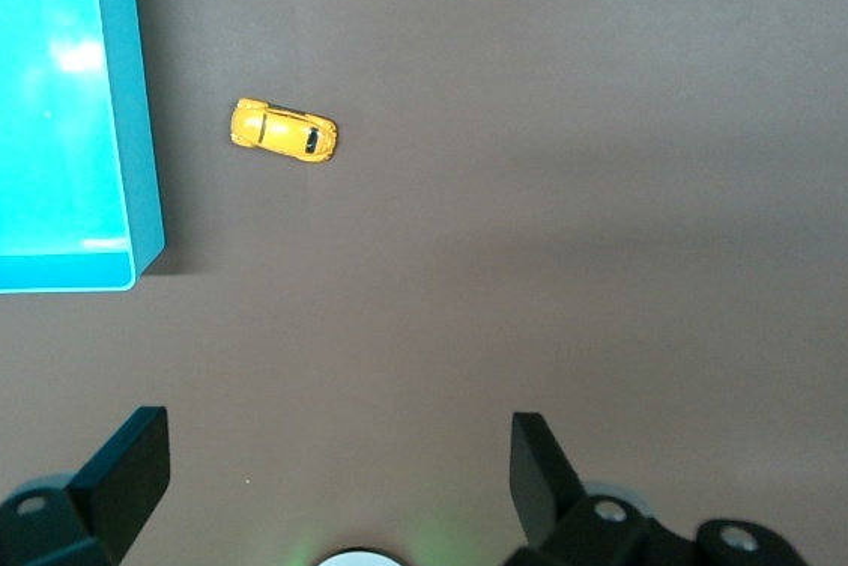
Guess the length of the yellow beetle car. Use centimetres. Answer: 10.6 centimeters
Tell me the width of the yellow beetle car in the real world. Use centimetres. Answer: 4.4 centimeters
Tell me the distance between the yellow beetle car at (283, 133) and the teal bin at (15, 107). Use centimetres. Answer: 28.6 centimeters
